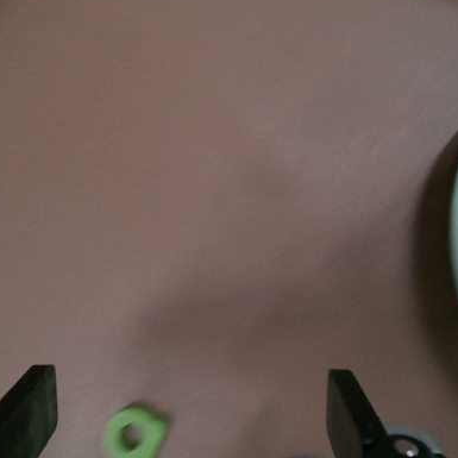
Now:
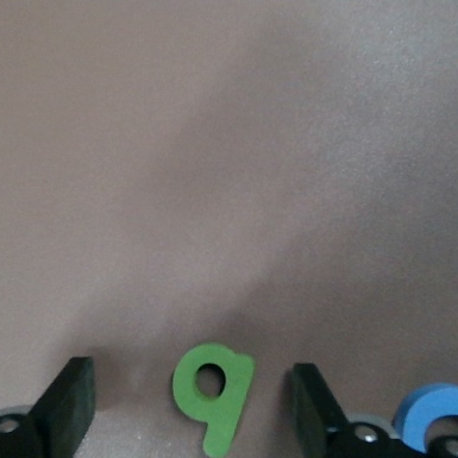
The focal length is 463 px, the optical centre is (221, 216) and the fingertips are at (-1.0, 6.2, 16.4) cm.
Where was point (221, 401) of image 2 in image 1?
[136, 454]
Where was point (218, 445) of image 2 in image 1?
out of view
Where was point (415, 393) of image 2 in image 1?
out of view
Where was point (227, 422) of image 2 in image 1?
out of view
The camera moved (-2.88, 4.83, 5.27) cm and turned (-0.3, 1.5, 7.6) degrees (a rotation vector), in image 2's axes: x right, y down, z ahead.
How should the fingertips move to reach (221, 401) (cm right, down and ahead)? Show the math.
Match in image 1: (136, 454)
Lens distortion: small
Without the rotation = (136, 454) rotated by (0.3, -1.5, -7.6) degrees = (156, 462)
Parallax in x = 156 - 221 = -65 px
Pixels from centre = 156 - 221 = -65 px
Depth = (focal length * move right - pixels from centre * move ahead) / parallax = (463 * (-2.88) - (-65) * 5.27) / (-65) = (-1333.44 - (-342.55)) / (-65) = -990.89 / (-65) = 15.2 cm
Right of the camera = (x - centre x) * depth / focal length = (221 - 221) * 15.2 / 463 = 0.0 cm
Down from the camera = (y - centre y) * depth / focal length = (401 - 216) * 15.2 / 463 = 6.1 cm
Offset = (right, down, depth) - fingertips = (0.0, 6.1, 15.2) - (-1.0, 6.2, 16.4) = (1.0, -0.1, -1.2) cm
Between the fingers? yes
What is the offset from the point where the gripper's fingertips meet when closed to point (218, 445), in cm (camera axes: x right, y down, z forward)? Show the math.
Match in image 1: out of view, so can't triangulate
Depth by eye: about 14.5 cm
Right of the camera = (x - centre x) * depth / focal length = (218 - 221) * 14.5 / 463 = -0.1 cm
Down from the camera = (y - centre y) * depth / focal length = (445 - 216) * 14.5 / 463 = 7.2 cm
Offset = (right, down, depth) - fingertips = (-0.1, 7.2, 14.5) - (-1.0, 6.2, 16.4) = (0.9, 1.0, -1.9) cm
Between the fingers? yes
